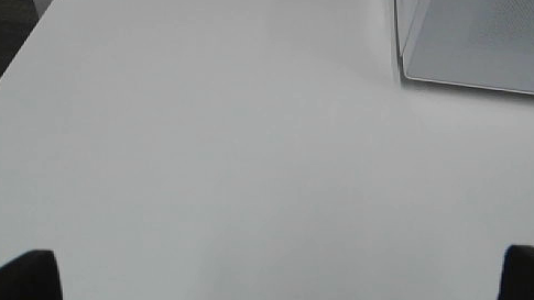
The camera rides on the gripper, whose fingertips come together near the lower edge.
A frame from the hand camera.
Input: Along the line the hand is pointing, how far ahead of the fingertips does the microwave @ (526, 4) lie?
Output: About 14.5 in along the axis.
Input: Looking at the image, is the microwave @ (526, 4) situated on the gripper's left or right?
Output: Should be right.
